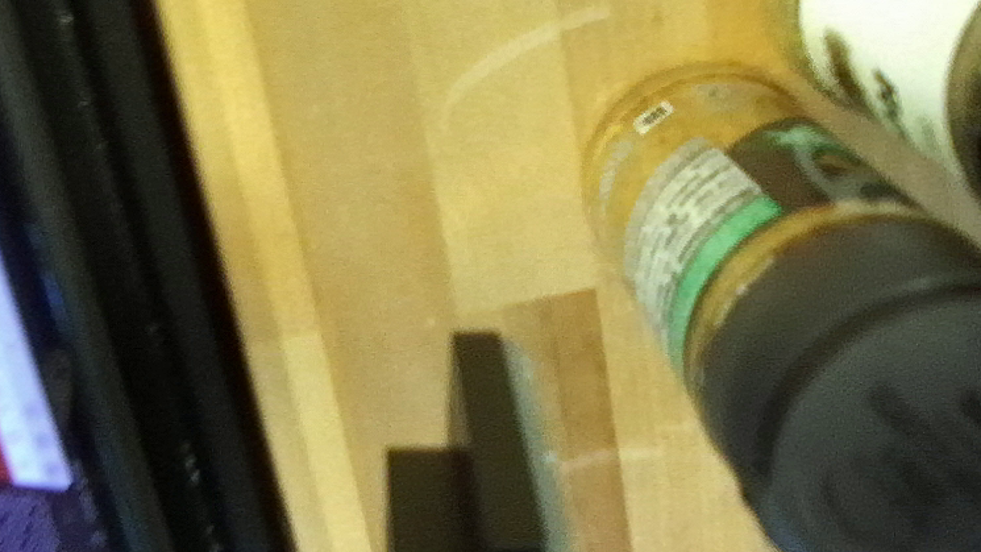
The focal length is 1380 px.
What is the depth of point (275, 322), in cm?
28.0
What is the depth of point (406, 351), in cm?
28.4
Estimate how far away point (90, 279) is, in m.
0.258
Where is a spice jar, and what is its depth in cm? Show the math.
Pixel: (892, 382)
Edges: (717, 445), (926, 213)
Span in the image = √((926 - 717)² + (445 - 213)²) = 312 px
Physical span ≈ 4.0 cm
Depth = focal length · physical span / span in the image = 1380 · 4.0 / 312 = 17.7 cm
